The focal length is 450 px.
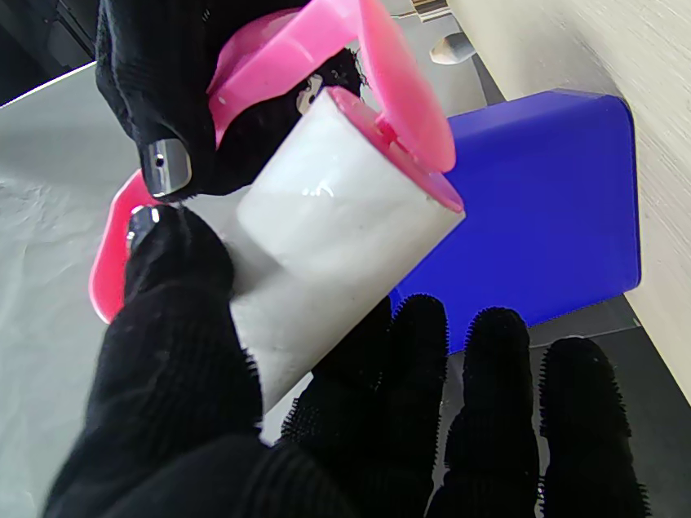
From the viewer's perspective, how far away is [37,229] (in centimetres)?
81.5

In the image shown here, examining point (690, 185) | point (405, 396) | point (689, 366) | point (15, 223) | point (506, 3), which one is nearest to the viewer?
point (405, 396)

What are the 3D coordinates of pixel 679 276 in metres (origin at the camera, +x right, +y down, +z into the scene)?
(0.273, 0.014, 0.356)

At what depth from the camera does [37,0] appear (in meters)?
4.06

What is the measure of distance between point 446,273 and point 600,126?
175 millimetres

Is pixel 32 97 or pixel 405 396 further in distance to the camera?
pixel 32 97

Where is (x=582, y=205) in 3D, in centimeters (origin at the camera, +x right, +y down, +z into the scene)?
(20.8, -4.7, 38.9)

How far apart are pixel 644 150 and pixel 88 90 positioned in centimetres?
104.3

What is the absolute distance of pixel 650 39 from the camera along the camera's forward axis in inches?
12.39

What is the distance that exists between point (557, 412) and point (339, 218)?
7.1 centimetres

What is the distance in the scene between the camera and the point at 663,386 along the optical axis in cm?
47.3

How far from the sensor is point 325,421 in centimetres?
11.3

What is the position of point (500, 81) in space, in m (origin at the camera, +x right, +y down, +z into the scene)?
(0.227, -0.257, 0.657)

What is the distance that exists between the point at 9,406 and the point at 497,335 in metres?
0.72

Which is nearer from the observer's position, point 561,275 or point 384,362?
point 384,362

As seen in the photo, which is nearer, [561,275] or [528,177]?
[528,177]

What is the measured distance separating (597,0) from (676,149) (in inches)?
5.63

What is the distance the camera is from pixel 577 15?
0.40 meters

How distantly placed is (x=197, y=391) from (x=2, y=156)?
1.19m

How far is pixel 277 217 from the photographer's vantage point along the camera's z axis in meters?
0.10

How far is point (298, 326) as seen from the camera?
0.346ft

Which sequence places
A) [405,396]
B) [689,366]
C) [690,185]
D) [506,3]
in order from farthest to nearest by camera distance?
[506,3] > [689,366] > [690,185] > [405,396]

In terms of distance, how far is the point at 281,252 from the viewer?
102 mm
